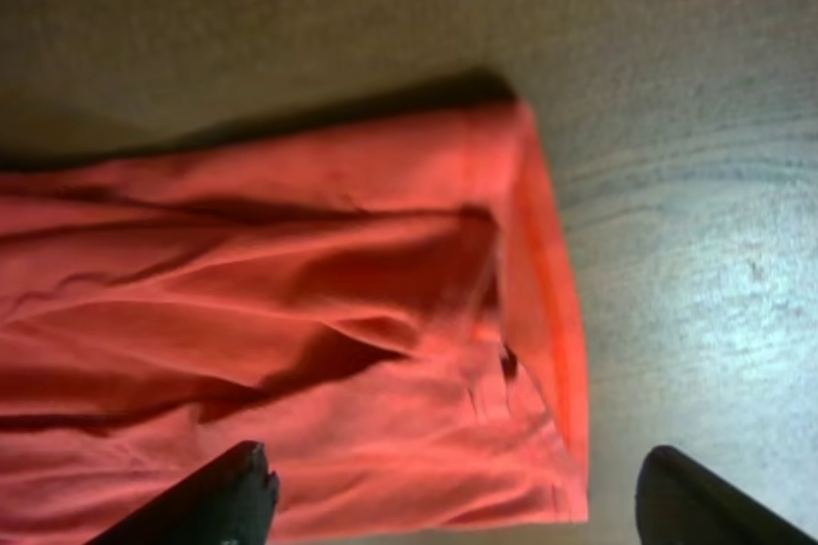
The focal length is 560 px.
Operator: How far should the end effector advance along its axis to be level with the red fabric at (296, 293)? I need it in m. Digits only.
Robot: 0.115
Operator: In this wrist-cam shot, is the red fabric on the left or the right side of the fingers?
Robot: left
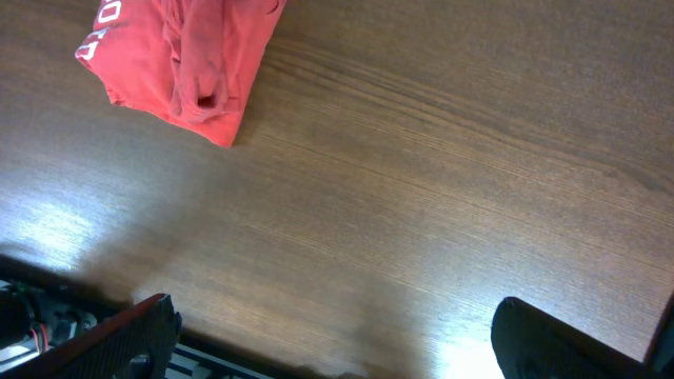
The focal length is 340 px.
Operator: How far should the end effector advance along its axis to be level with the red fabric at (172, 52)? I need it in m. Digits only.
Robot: 0.282
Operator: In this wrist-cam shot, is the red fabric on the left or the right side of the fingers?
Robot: left
